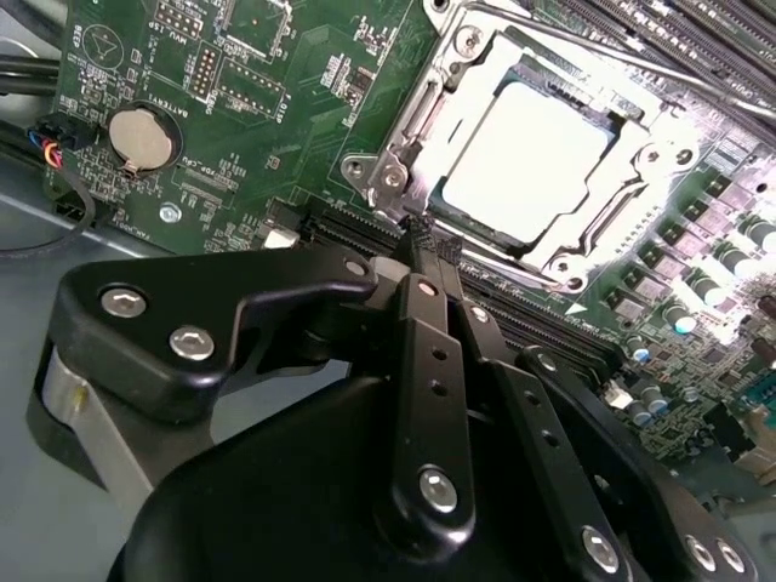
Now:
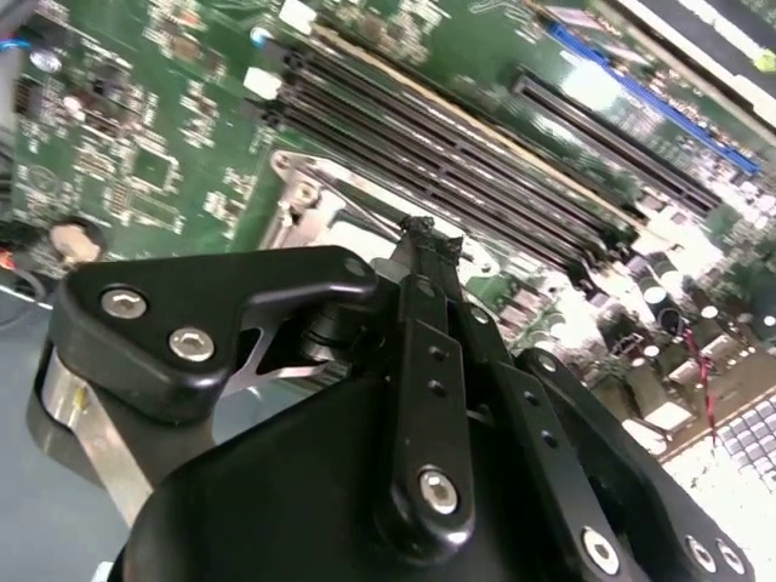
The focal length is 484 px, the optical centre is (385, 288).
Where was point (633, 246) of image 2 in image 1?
out of view
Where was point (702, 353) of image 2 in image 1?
out of view
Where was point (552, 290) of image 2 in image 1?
[761, 188]
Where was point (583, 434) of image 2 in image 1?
on the gripper
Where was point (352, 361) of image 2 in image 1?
on the gripper
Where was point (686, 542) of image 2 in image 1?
on the gripper
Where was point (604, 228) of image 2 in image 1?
out of view
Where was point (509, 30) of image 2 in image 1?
out of view
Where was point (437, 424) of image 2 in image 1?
on the gripper
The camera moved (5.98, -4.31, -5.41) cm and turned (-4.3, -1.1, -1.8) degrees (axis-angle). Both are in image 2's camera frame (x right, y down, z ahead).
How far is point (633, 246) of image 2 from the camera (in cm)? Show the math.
Match in image 1: out of view, so can't triangulate
Depth ≈ 18.1 cm
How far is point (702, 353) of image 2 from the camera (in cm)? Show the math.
Match in image 1: out of view, so can't triangulate
Depth ≈ 20.8 cm
